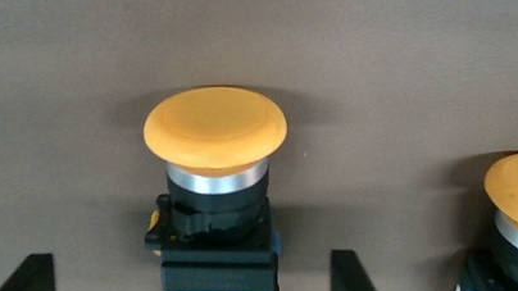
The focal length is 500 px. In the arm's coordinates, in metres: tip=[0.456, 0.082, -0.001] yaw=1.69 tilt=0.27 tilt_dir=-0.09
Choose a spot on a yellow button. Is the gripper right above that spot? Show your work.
Yellow button: pixel (216, 199)
Where the gripper would land: (194, 265)
Offset right in the image ≈ 0.010 m
Offset up in the image ≈ 0.038 m
Image right, in the arm's axes = (cos(yaw), sin(yaw)) = (cos(1.69), sin(1.69)) = (-0.119, 0.993)
Image up, in the arm's axes = (-sin(yaw), cos(yaw)) = (-0.993, -0.119)
Move = offset right * image right + offset up * image up = 0.010 * (-0.119, 0.993) + 0.038 * (-0.993, -0.119) = (-0.039, 0.005) m
Goal = tip + move = (0.456, 0.082) + (-0.039, 0.005) = (0.417, 0.087) m
Length of the move = sqrt((-0.039)^2 + 0.005^2) = 0.039 m
Lined up (within 0.02 m)? 0.039 >= 0.02, so no
